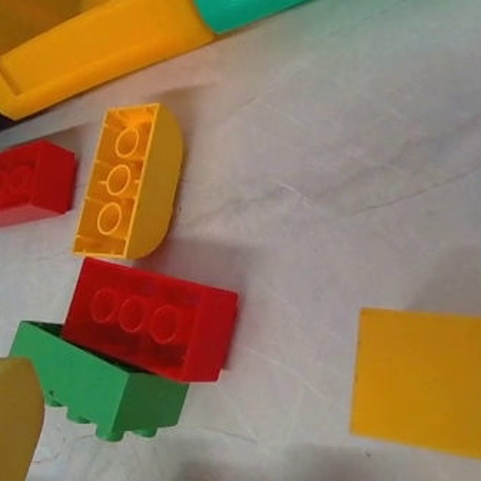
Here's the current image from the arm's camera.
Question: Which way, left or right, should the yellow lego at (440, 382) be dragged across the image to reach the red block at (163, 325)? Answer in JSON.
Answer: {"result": "left"}

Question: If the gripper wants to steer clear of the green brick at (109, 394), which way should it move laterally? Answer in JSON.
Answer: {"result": "right"}

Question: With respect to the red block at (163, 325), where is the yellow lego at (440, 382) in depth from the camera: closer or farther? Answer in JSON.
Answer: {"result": "closer"}

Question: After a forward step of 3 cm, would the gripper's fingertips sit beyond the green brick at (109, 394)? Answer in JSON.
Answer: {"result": false}

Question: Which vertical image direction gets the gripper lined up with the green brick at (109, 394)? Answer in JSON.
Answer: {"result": "down"}

